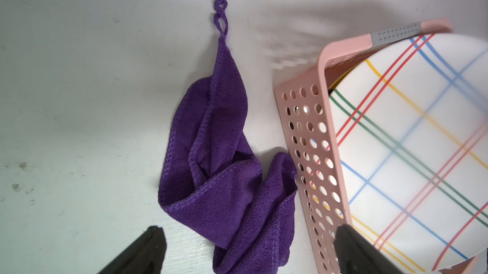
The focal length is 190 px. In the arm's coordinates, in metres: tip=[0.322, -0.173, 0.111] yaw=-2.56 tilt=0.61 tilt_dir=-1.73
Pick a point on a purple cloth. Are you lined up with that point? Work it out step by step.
Purple cloth: at (219, 189)
Going straight down, the gripper lands at: (214, 187)
Gap right in the image ~ 0.004 m
Gap up in the image ~ -0.001 m
Image right, in the arm's axes = (cos(yaw), sin(yaw)) = (cos(-2.56), sin(-2.56)) = (-0.836, -0.549)
Image up, in the arm's axes = (-sin(yaw), cos(yaw)) = (0.549, -0.836)
Move = gap right * image right + gap up * image up = 0.004 * (-0.836, -0.549) + (-0.001) * (0.549, -0.836) = (-0.004, -0.001) m
Target = tip + move = (0.322, -0.173) + (-0.004, -0.001) = (0.318, -0.174) m
Length of the move = sqrt((-0.004)**2 + (-0.001)**2) = 0.004 m
Lined up (within 0.02 m)? 0.004 < 0.02, so yes
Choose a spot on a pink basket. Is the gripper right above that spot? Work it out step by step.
Pink basket: at (349, 44)
Going straight down, the gripper lands at: (214, 187)
Gap right in the image ~ 0.096 m
Gap up in the image ~ 0.112 m
Image right, in the arm's axes = (cos(yaw), sin(yaw)) = (cos(-2.56), sin(-2.56)) = (-0.836, -0.549)
Image up, in the arm's axes = (-sin(yaw), cos(yaw)) = (0.549, -0.836)
Move = gap right * image right + gap up * image up = 0.096 * (-0.836, -0.549) + 0.112 * (0.549, -0.836) = (-0.019, -0.146) m
Target = tip + move = (0.322, -0.173) + (-0.019, -0.146) = (0.303, -0.319) m
Length of the move = sqrt((-0.019)**2 + (-0.146)**2) = 0.147 m
Lined up (within 0.02 m)? 0.147 >= 0.02, so no
